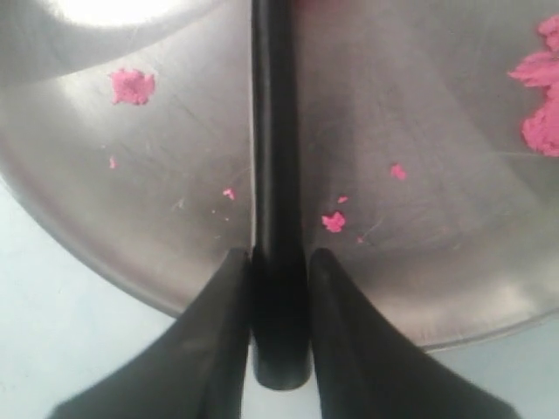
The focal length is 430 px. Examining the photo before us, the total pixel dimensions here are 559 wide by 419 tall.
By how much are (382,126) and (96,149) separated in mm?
82

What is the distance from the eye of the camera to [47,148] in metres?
0.127

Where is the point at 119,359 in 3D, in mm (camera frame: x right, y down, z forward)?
(-55, 59, 151)

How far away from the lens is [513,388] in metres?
0.133

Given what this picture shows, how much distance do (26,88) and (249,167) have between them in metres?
0.068

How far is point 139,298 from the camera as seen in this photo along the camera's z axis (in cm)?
12.8

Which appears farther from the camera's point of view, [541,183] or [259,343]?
[541,183]

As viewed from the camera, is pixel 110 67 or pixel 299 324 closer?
pixel 299 324

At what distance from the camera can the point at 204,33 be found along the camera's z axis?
0.388ft

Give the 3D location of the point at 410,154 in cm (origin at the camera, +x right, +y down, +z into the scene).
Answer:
(3.5, -1.0, 11.6)

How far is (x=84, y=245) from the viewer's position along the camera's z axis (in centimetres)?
12.8

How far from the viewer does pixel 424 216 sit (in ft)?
0.388

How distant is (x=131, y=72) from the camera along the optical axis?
123 mm

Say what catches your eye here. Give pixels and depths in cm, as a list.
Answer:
- slim black knife (277, 132): 11.6 cm

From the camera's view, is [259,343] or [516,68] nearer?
[259,343]

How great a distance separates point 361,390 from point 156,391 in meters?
0.029

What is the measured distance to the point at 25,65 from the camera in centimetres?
12.4
